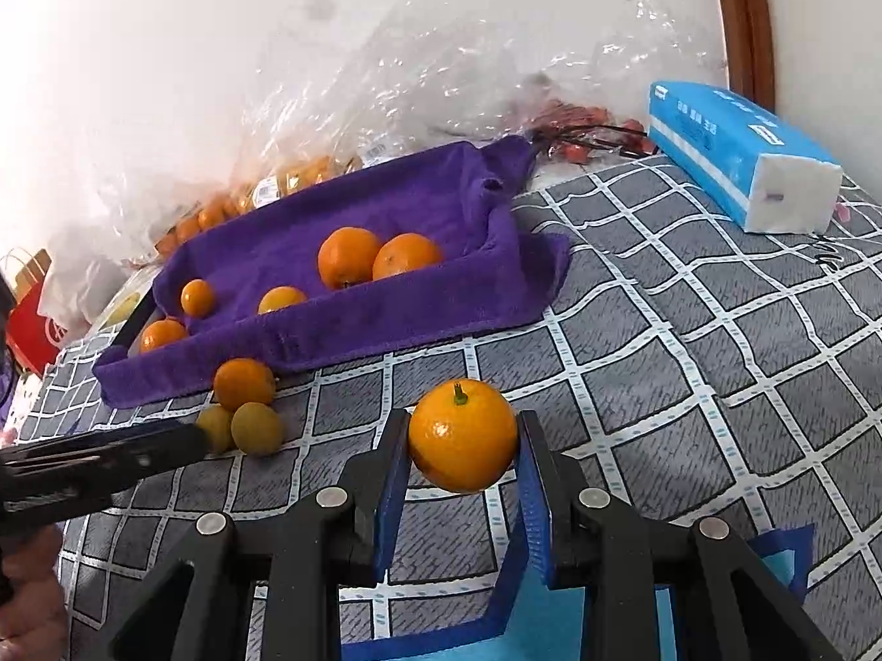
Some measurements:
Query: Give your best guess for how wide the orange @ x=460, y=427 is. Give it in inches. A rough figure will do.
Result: 1
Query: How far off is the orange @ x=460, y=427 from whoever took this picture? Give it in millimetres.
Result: 98
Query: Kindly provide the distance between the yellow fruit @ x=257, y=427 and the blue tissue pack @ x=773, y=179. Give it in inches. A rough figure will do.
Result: 12
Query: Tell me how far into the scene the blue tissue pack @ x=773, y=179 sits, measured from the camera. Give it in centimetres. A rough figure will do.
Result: 17
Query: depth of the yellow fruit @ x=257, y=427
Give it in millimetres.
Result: 164
